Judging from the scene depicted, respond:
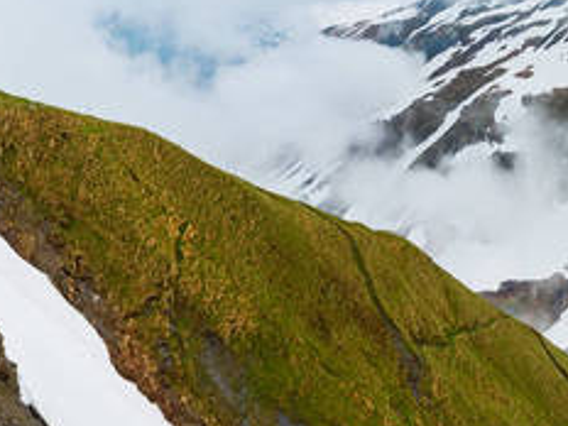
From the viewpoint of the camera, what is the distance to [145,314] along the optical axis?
56.4 metres

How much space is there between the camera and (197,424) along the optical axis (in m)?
51.8

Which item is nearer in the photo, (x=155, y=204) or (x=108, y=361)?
(x=108, y=361)

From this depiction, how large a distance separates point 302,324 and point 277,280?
332cm

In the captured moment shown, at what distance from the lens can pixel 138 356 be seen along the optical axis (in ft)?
175

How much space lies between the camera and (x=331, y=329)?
66.0 m

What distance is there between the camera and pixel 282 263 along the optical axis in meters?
67.7

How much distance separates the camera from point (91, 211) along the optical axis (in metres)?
59.8

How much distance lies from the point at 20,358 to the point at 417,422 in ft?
89.3

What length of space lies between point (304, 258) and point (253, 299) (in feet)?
25.2

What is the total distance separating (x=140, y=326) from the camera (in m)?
55.5

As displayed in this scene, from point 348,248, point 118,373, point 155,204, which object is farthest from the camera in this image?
point 348,248

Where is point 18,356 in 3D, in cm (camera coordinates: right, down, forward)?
(-1033, 563, 4457)

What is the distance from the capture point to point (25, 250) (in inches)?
2147

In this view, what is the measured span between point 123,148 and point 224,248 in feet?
26.8

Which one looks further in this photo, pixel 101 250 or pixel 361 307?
pixel 361 307

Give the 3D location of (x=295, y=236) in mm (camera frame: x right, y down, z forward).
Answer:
(728, 1494, 70919)

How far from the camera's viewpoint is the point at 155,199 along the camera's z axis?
64.2m

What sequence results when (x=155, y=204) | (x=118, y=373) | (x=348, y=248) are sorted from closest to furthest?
(x=118, y=373), (x=155, y=204), (x=348, y=248)

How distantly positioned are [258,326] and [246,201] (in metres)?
11.2

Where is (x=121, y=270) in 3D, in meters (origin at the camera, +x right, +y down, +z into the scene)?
(-8.19, 2.96, 57.63)

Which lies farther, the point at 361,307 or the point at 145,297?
the point at 361,307

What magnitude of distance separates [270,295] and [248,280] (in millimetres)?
1604
